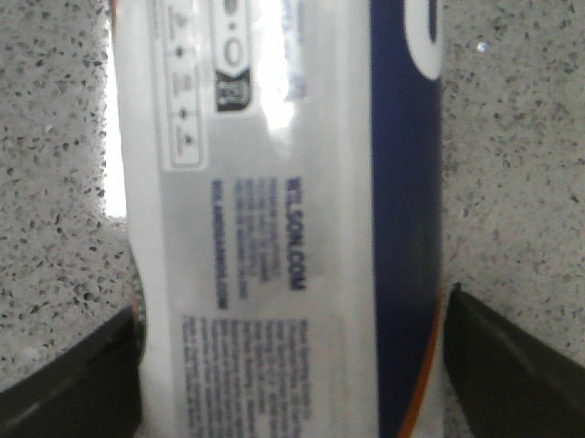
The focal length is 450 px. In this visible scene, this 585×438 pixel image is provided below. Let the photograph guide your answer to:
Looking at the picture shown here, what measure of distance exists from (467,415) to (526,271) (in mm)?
77

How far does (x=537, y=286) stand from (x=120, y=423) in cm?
14.4

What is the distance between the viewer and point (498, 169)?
0.511ft

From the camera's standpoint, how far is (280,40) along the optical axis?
0.225 feet

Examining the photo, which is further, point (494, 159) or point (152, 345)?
point (494, 159)

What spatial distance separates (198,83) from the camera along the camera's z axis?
0.070 metres

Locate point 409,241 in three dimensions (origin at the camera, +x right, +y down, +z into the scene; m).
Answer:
(0.021, 0.006, 0.080)

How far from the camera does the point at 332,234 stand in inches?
2.89

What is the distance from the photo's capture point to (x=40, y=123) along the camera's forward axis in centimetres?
13.3

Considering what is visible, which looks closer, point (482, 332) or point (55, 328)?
point (482, 332)

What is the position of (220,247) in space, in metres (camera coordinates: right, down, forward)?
(-0.011, 0.006, 0.073)

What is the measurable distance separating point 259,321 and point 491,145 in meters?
0.116

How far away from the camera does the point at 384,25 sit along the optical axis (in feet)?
0.235

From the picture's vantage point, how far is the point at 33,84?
5.17 inches

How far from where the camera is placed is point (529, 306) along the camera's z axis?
164 mm

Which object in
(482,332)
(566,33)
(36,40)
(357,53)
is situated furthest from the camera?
(566,33)

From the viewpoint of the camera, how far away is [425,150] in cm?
8.1

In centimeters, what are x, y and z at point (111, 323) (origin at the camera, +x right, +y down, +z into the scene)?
(-4.0, 2.6, 10.1)

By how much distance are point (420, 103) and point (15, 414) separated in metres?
0.082

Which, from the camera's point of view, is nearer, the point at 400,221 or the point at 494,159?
the point at 400,221

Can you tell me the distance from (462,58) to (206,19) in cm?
10.8

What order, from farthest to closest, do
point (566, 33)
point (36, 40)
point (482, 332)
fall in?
point (566, 33), point (36, 40), point (482, 332)

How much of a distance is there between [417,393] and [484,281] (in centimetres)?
8.7
